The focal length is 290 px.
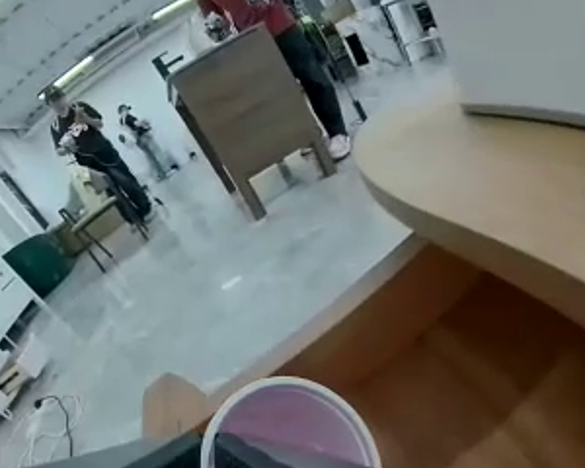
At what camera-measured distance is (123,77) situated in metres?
4.632

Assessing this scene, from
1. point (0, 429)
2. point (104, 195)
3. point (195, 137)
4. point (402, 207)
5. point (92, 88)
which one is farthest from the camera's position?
point (92, 88)

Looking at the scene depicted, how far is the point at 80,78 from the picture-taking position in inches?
167.78

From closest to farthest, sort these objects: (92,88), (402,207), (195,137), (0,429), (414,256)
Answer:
1. (402,207)
2. (414,256)
3. (0,429)
4. (195,137)
5. (92,88)

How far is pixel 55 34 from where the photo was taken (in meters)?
3.111

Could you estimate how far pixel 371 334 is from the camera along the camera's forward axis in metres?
0.171

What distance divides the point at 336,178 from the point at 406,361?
52.05 inches

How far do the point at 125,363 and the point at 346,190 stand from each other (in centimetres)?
112.8

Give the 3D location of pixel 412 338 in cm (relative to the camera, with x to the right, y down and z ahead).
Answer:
(8.1, 6.5, 18.9)

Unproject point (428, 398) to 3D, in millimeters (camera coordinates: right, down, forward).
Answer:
(84, 91, 157)

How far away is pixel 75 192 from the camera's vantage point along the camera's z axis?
216.5 cm

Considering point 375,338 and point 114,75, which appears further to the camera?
point 114,75

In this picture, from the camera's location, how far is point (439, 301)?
18.9 cm

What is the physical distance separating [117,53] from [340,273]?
19.565 feet

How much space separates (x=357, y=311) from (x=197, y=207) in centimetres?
218.6

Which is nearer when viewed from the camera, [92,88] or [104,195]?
[104,195]

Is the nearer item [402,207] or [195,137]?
[402,207]

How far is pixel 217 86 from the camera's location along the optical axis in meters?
1.183

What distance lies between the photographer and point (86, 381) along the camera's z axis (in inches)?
34.44

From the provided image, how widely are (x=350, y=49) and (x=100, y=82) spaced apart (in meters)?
4.219

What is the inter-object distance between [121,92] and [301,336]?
6.048 meters

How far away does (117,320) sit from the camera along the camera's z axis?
121.1 cm

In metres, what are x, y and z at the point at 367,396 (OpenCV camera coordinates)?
(0.051, 0.099, 0.171)
